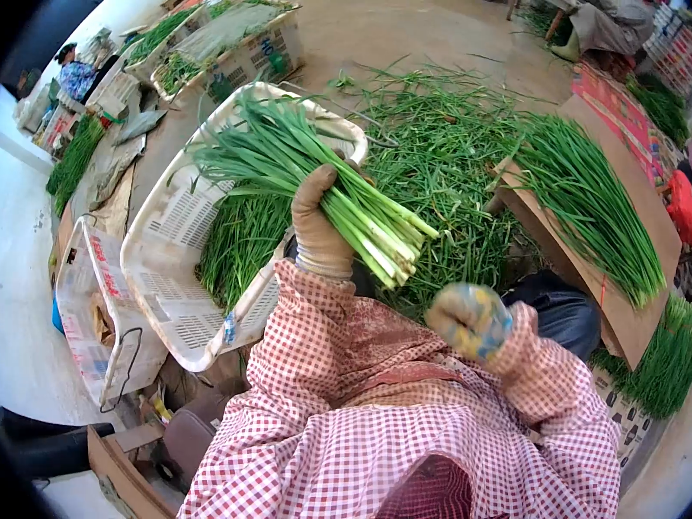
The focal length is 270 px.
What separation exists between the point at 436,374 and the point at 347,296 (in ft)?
0.568

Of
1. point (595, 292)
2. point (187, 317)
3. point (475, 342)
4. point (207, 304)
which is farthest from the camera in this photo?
point (207, 304)

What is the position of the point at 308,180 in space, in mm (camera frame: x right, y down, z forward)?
(-39, -79, 258)

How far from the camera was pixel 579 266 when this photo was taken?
1.193 ft

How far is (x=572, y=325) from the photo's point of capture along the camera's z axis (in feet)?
1.084

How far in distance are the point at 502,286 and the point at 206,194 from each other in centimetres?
104.3

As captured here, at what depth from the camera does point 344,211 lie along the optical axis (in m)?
0.265

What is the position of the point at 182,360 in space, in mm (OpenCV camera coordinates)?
(-390, 238, 507)

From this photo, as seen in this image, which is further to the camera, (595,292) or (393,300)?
(393,300)

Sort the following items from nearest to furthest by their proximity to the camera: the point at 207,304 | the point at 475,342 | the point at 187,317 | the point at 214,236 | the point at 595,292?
the point at 475,342 < the point at 595,292 < the point at 187,317 < the point at 207,304 < the point at 214,236

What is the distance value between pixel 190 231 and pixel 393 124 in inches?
33.50

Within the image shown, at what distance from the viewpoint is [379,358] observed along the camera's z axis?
1.261 feet

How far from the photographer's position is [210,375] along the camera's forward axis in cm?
87.2

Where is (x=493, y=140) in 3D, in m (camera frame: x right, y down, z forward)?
(0.545, -0.446, 0.807)

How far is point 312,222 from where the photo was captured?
275 millimetres

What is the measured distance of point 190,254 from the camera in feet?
2.841

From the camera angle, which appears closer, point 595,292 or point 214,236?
point 595,292

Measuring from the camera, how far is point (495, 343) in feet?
0.754

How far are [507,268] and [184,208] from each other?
3.594 ft

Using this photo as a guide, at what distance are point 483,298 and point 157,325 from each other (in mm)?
691

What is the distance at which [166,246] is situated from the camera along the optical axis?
0.754 m

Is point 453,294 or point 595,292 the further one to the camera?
point 595,292

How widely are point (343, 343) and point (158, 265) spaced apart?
29.53 inches
